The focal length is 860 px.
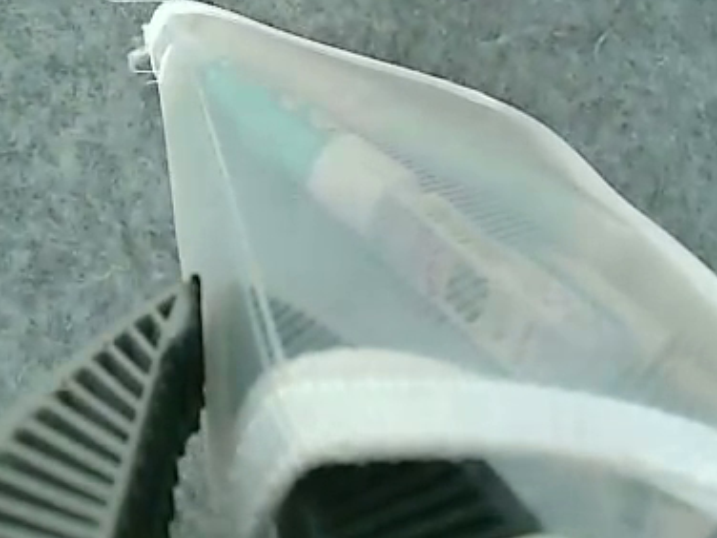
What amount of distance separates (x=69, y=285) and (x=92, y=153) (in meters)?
0.039

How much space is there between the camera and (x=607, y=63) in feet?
0.978

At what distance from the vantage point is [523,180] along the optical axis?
0.286 meters

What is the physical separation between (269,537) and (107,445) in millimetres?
21

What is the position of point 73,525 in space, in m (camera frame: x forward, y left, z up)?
(0.083, 0.028, -0.025)

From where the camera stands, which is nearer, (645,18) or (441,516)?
(441,516)

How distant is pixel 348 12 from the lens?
267mm

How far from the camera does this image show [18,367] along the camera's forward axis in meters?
0.240

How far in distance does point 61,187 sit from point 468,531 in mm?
192

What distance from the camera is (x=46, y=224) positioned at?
24.2cm

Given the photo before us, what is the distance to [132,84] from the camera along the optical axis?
0.248 m

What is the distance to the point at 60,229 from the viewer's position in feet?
0.796

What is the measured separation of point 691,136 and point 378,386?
25.0 centimetres

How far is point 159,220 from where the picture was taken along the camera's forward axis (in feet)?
0.820

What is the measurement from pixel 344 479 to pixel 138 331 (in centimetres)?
4.0

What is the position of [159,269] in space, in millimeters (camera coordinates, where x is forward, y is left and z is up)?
(250, 59, 0)

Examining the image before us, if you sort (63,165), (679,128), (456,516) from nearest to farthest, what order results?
1. (456,516)
2. (63,165)
3. (679,128)

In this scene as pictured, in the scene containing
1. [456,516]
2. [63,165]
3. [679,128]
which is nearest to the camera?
[456,516]

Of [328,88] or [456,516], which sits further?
[328,88]

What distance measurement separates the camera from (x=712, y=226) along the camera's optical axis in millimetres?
312

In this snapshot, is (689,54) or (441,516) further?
(689,54)

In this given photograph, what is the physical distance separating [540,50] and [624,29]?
0.033 meters

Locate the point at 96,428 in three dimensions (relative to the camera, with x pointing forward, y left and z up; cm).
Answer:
(9.5, 2.9, -1.8)
